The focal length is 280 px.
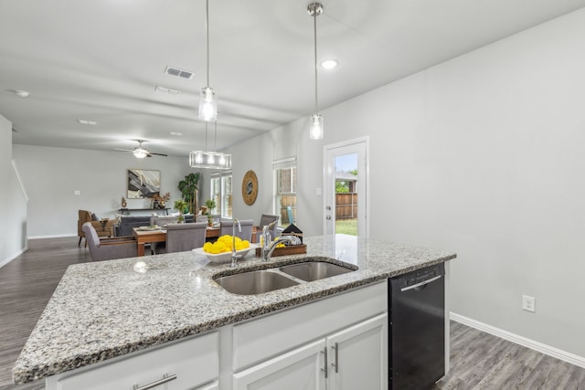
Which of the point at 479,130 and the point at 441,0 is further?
the point at 479,130

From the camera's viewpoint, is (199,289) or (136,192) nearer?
(199,289)

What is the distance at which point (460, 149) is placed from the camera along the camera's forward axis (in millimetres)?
2730

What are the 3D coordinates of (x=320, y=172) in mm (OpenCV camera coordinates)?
(445, -365, 4426)

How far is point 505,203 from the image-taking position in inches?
95.0

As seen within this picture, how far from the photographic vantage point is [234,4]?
2000mm

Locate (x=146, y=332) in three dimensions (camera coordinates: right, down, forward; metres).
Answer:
(-0.43, 0.40, 0.81)

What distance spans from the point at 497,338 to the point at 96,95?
5.30m

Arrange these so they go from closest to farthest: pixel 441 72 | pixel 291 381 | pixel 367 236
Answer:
1. pixel 291 381
2. pixel 441 72
3. pixel 367 236

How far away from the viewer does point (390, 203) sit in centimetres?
338

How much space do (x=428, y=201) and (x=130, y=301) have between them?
287 centimetres

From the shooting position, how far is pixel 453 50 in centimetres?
263

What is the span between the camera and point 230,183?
7777mm

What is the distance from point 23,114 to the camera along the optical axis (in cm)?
461

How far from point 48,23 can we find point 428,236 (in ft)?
12.9

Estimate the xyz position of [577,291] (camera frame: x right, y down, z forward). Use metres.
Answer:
(2.10, 0.71, 2.04)

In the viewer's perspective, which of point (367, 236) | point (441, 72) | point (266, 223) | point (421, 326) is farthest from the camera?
point (266, 223)

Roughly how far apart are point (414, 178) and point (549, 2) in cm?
172

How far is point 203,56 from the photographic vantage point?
2732 millimetres

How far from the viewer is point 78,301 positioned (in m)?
1.03

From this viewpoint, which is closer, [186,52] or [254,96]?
[186,52]

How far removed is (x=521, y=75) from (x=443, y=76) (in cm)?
68

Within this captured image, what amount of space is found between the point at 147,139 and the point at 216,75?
4.32m
